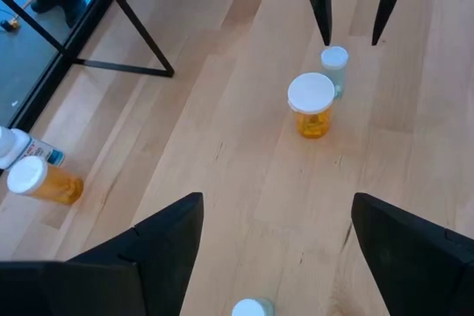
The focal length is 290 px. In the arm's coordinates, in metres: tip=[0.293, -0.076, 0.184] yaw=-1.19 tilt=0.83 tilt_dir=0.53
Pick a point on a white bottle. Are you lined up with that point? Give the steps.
White bottle: pixel (3, 145)
Spot straight below the gripper: (294, 267)
Gap right in the picture: about -0.326 m
Gap up in the picture: about 0.134 m
Picture right, in the arm's axes = (cos(yaw), sin(yaw)) = (cos(-1.19), sin(-1.19)) = (0.372, -0.928)
Picture up, in the arm's axes = (-sin(yaw), cos(yaw)) = (0.928, 0.372)
Move = gap right * picture right + gap up * picture up = -0.326 * (0.372, -0.928) + 0.134 * (0.928, 0.372) = (0.003, 0.352) m
Goal = tip + move = (0.293, -0.076) + (0.003, 0.352) = (0.296, 0.276) m
Length of the move = sqrt(0.003^2 + 0.352^2) = 0.352 m
Lined up (within 0.02 m)? 0.352 >= 0.02, so no
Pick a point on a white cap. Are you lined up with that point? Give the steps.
White cap: pixel (312, 87)
Spot straight below the gripper: (294, 267)
Gap right in the picture: about 0.031 m
Gap up in the picture: about 0.158 m
Picture right, in the arm's axes = (cos(yaw), sin(yaw)) = (cos(-1.19), sin(-1.19)) = (0.372, -0.928)
Picture up, in the arm's axes = (-sin(yaw), cos(yaw)) = (0.928, 0.372)
Move = gap right * picture right + gap up * picture up = 0.031 * (0.372, -0.928) + 0.158 * (0.928, 0.372) = (0.158, 0.030) m
Goal = tip + move = (0.293, -0.076) + (0.158, 0.030) = (0.451, -0.046) m
Length of the move = sqrt(0.158^2 + 0.030^2) = 0.161 m
Lined up (within 0.02 m)? 0.161 >= 0.02, so no
